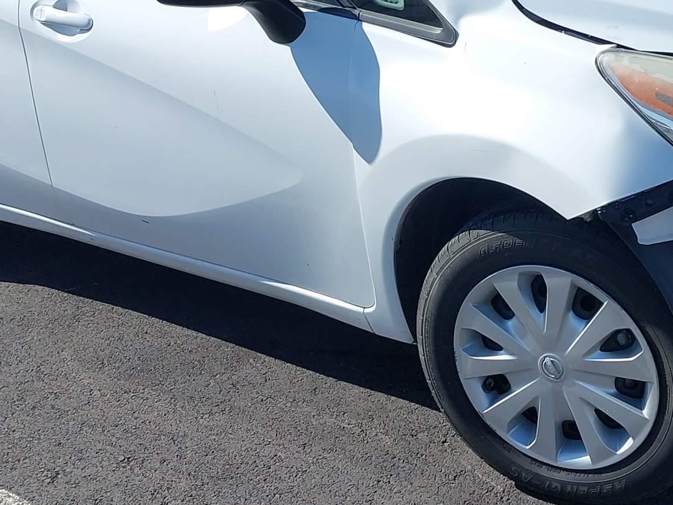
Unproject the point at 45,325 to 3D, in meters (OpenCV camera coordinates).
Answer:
(-0.99, 0.24, 4.53)

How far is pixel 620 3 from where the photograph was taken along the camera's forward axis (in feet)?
9.13

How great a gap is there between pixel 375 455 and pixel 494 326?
2.07 feet

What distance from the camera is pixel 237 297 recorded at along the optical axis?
14.7 feet

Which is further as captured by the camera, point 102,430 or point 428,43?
point 102,430

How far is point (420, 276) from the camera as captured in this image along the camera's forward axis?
10.8 ft

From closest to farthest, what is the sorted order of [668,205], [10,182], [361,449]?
1. [668,205]
2. [361,449]
3. [10,182]

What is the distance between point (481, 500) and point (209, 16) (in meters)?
1.45

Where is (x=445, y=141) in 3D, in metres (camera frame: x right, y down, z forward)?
(0.25, -0.26, 2.91)

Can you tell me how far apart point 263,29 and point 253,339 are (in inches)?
49.3

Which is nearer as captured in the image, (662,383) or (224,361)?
(662,383)

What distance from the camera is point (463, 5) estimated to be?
293 centimetres

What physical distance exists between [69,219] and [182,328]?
0.52 metres

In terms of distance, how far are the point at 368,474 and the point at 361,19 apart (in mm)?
1193

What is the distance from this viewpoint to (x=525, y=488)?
321 cm

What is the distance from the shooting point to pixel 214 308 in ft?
14.5

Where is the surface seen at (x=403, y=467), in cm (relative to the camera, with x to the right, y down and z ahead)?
(18, 56, 342)

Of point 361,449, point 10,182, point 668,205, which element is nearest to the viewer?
point 668,205

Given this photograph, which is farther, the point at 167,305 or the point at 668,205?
the point at 167,305

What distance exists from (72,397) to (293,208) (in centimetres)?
110

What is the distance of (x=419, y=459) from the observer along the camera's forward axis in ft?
11.3

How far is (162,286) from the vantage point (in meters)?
4.66

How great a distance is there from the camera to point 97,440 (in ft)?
12.4
